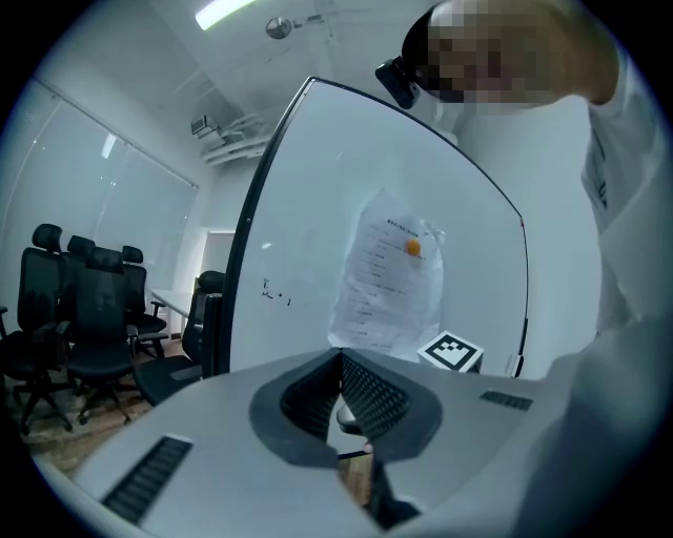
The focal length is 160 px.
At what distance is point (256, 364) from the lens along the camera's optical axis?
190mm

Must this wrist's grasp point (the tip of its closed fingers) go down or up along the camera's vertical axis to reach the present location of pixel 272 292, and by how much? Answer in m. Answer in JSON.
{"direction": "up", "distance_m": 0.021}

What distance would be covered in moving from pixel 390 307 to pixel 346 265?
0.105 meters

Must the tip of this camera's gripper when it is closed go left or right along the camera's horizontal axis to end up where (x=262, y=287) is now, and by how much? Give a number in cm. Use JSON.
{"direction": "left", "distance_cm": 10.9}

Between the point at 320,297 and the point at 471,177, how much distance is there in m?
0.618

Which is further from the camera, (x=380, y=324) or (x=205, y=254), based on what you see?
(x=205, y=254)

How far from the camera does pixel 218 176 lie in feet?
6.720

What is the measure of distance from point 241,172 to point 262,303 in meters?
2.774

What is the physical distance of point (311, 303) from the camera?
0.220 meters

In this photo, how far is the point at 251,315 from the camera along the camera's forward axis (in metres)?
0.196

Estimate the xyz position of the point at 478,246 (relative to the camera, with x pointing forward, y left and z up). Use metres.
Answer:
(0.355, -0.398, 0.064)

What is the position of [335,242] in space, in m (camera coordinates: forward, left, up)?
(0.238, 0.001, 0.041)

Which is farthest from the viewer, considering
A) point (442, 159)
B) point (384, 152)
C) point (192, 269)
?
point (192, 269)

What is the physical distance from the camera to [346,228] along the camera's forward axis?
0.802ft

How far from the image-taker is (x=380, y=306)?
0.250 metres

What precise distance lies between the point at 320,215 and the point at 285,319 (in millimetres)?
161

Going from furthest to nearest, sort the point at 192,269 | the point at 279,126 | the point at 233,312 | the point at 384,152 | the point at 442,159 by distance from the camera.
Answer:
the point at 192,269
the point at 442,159
the point at 384,152
the point at 279,126
the point at 233,312

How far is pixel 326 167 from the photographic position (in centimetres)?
24.6

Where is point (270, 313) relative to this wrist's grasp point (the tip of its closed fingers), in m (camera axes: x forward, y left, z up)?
(0.093, 0.098, -0.007)

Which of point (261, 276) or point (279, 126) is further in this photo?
point (279, 126)

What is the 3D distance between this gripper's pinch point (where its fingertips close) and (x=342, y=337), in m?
0.127

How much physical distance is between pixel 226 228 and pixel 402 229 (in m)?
2.470

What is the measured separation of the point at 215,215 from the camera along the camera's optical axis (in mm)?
1997

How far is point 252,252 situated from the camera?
0.203 m

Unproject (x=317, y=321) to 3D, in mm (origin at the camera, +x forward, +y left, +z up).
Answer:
(220, 28, -74)

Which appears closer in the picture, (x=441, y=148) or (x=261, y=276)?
(x=261, y=276)

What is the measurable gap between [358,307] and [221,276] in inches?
45.24
